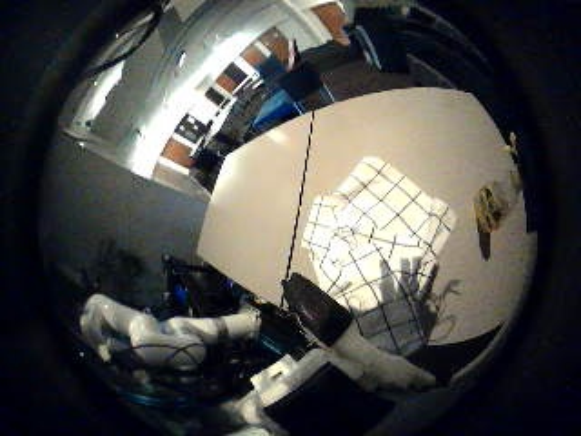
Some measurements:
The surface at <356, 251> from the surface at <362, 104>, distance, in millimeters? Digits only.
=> 569
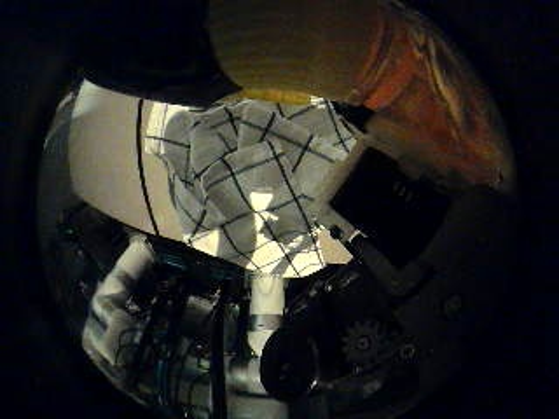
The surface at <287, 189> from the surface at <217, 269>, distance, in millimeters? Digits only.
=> 382
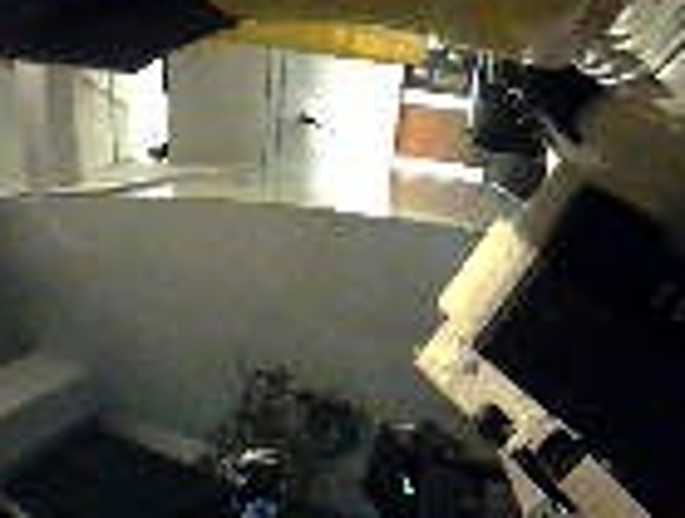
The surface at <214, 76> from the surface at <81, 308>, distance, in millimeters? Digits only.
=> 3122
